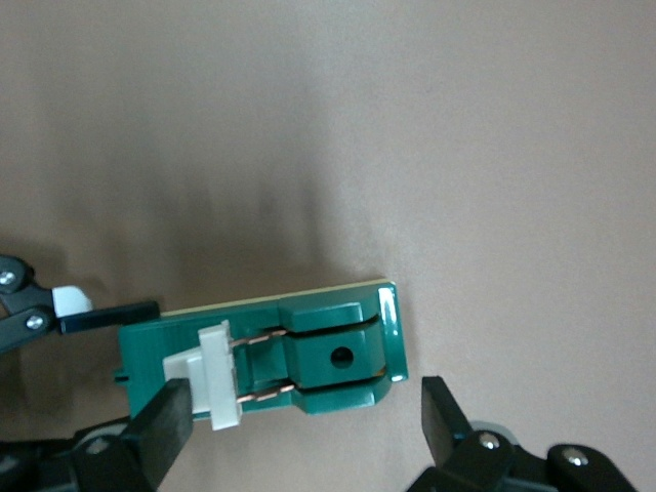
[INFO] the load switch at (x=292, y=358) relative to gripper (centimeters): 0.4 to the left, then 1.7 up, then 0.6 back
